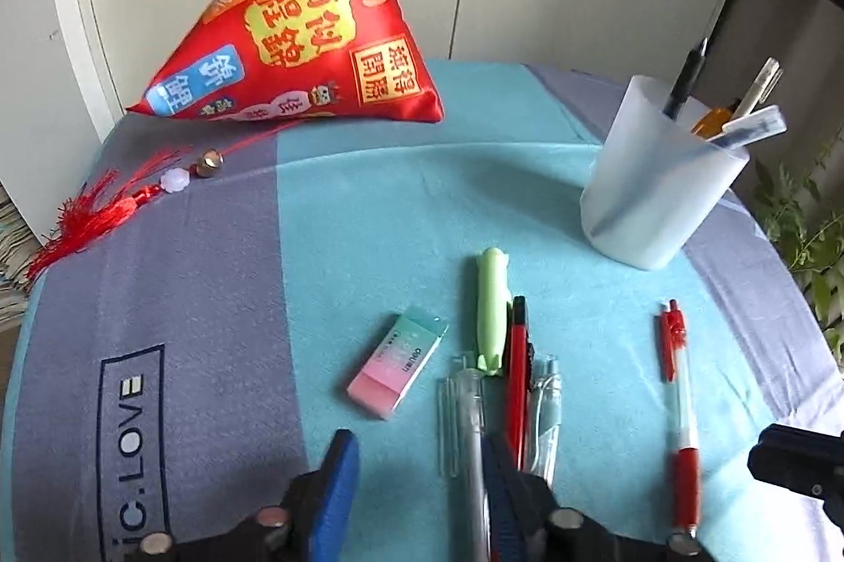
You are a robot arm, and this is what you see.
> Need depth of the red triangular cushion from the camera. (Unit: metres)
0.172 m
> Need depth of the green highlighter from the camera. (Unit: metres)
0.173 m
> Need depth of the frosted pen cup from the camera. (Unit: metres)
0.167 m
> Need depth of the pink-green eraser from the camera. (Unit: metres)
0.158 m
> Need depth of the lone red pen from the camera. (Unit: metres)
0.167 m
